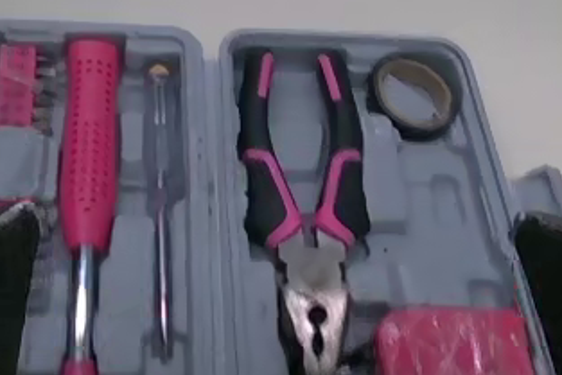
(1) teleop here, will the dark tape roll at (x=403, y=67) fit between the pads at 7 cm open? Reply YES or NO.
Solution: YES
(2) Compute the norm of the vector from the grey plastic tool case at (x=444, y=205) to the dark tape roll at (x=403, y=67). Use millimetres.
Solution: 69 mm
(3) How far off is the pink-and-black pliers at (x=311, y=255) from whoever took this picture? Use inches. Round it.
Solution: 10 in
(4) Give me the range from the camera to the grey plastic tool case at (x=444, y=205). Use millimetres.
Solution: 297 mm
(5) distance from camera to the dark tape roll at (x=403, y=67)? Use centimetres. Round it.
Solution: 32 cm
